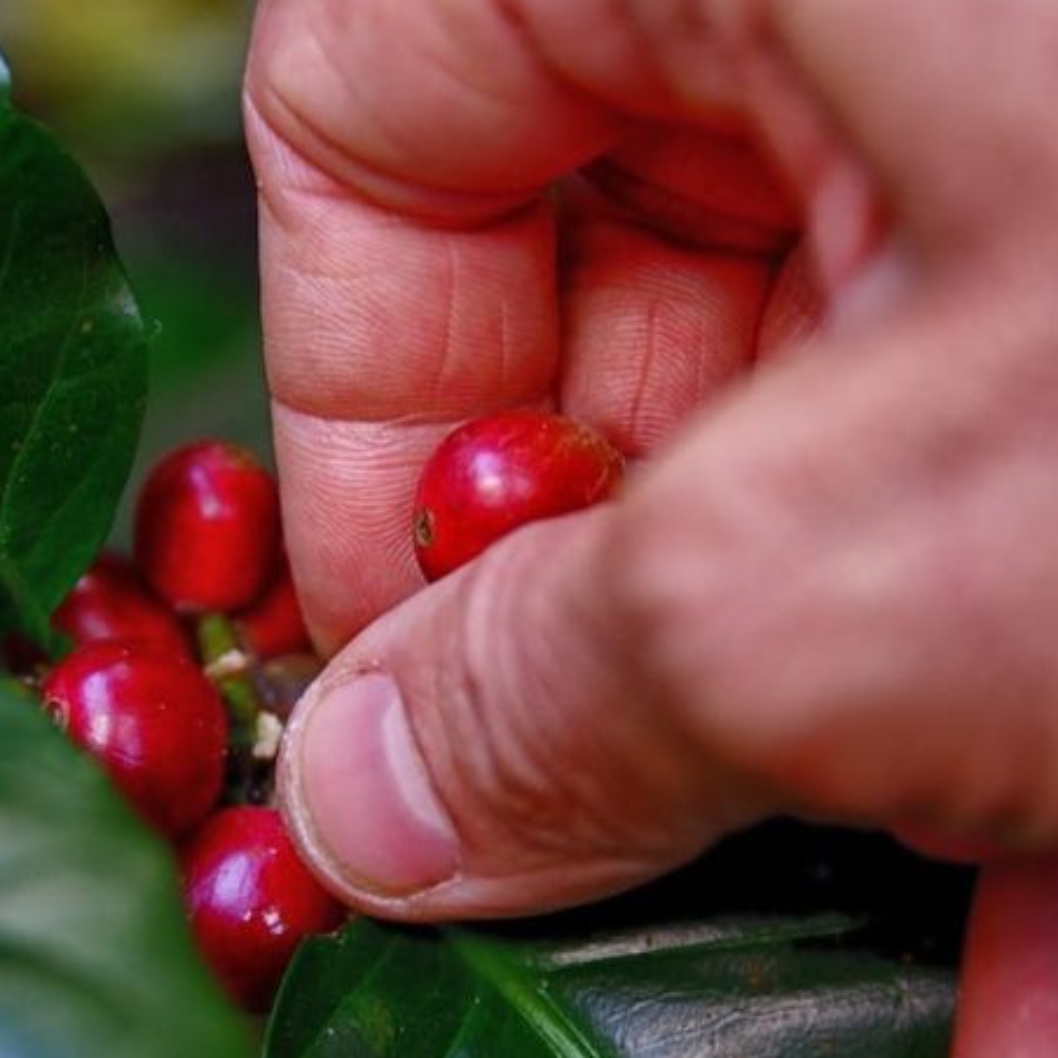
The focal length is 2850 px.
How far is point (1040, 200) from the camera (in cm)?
15.5
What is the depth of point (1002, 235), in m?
0.157
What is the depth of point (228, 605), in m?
0.232
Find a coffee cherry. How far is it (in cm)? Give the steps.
Position in the image: (506, 483)
Opposite edges: (415, 527), (605, 436)
Size in the image = √((605 − 415)² + (527 − 436)²) = 211 px
Real size ≈ 1.5 cm
Depth = focal length × real size / size in the image = 2850 × 1.5 / 211 = 20.3 cm
